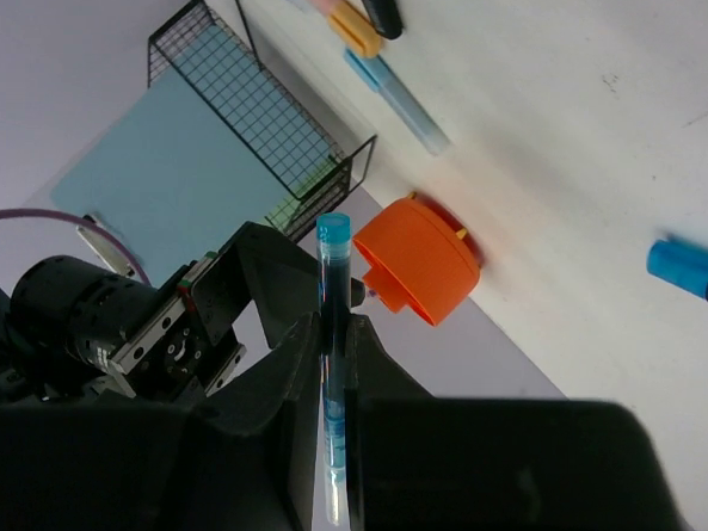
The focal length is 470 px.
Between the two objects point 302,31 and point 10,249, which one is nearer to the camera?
point 302,31

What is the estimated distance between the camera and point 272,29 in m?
0.545

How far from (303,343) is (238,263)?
0.539 feet

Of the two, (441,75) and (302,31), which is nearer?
(441,75)

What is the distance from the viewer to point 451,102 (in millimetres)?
331

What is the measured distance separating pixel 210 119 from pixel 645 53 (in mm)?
499

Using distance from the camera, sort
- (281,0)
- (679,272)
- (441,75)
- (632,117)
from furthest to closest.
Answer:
1. (281,0)
2. (441,75)
3. (679,272)
4. (632,117)

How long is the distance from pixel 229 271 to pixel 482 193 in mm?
242

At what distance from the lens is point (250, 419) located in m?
0.065

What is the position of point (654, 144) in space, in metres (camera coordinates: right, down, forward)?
(0.135, -0.054, 0.208)

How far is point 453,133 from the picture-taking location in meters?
0.365

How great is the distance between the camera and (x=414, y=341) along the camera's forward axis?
76.3cm

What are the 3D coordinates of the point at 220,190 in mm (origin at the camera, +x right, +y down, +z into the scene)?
(-167, -94, 583)

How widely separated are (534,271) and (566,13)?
0.941 feet

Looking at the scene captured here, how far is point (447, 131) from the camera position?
37.3cm

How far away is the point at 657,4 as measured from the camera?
0.161m

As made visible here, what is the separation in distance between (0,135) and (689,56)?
2.820ft

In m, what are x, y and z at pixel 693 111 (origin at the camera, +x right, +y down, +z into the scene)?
(0.132, -0.060, 0.180)

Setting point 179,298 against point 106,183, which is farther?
point 106,183

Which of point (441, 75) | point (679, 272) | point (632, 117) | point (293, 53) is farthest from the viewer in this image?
point (293, 53)

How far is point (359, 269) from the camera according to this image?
78.2 cm

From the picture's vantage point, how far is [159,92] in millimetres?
579

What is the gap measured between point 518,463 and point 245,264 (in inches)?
9.62
